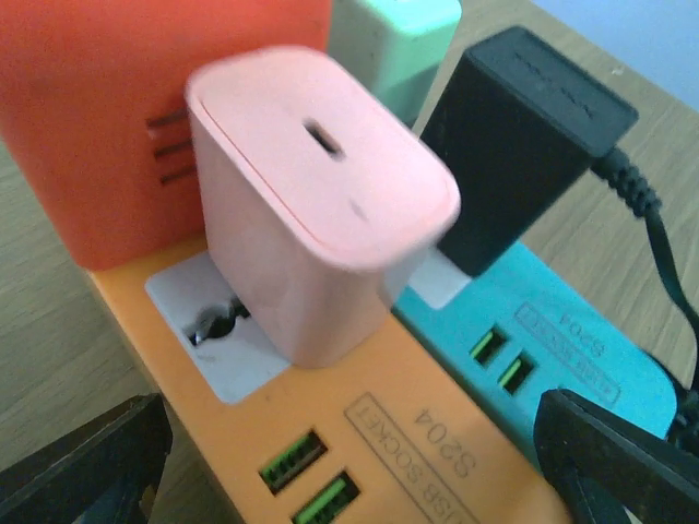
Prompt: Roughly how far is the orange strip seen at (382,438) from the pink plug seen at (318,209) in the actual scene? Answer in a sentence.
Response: The distance from the orange strip seen at (382,438) to the pink plug seen at (318,209) is 5.0 cm.

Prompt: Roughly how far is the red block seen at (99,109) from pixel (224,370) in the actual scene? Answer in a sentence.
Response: The distance from the red block seen at (99,109) to pixel (224,370) is 5.1 cm.

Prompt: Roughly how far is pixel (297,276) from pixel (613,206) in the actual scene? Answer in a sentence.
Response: The distance from pixel (297,276) to pixel (613,206) is 19.2 cm.

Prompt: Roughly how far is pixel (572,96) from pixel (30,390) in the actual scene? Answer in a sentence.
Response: The distance from pixel (572,96) to pixel (30,390) is 14.2 cm.

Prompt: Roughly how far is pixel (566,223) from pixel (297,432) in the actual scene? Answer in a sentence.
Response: The distance from pixel (566,223) to pixel (297,432) is 15.5 cm.

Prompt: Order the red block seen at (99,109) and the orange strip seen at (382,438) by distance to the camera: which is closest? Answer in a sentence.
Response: Depth-wise, of the red block seen at (99,109) and the orange strip seen at (382,438), the nearer is the red block.

